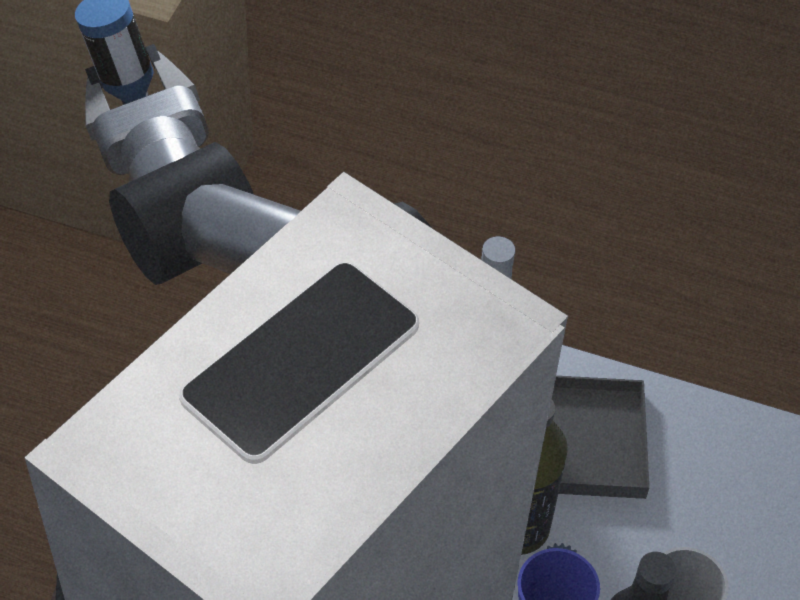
Does the tray located at x=603, y=436 sit beyond the 2.9 m mark from the camera? Answer yes or no.

No

Distance of the bottle located at x=115, y=48 from the lens (m)? Round it.

1.7 m

Range to the phone located at x=298, y=362 (m)? Round it.

1.0 m

Find the depth of the spot at pixel x=575, y=116. (in m) Round it.

3.2 m

Could you check if the spot at pixel x=579, y=399 is closer to the camera than 4 m? Answer yes or no.

Yes

Say the depth of the spot at pixel x=139, y=332. (in m) Round it.

2.9 m

Do you think the spot at pixel x=266, y=423 or the spot at pixel x=603, y=455 is closer to the camera?

The spot at pixel x=266, y=423

The tray located at x=603, y=436 is how far from the phone located at x=298, y=362 (m)? Round it.

0.7 m

